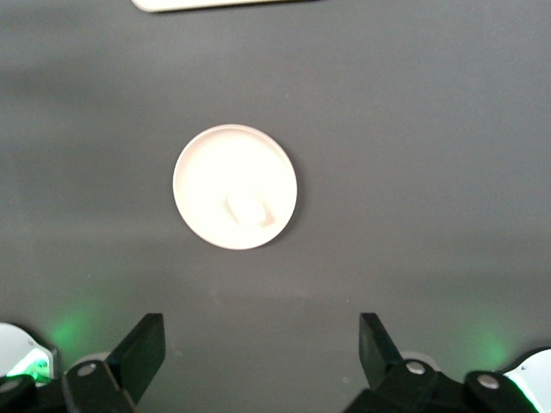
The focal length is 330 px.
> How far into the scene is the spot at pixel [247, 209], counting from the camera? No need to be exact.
About 518 millimeters.
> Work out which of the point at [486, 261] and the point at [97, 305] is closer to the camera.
The point at [486, 261].
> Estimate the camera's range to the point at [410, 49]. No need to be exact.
About 467 millimeters.
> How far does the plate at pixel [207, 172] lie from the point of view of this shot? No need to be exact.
About 538 millimeters.
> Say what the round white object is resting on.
a grey surface
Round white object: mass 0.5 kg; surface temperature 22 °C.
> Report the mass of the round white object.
The round white object has a mass of 0.5 kg.
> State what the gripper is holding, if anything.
nothing
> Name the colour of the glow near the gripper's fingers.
green
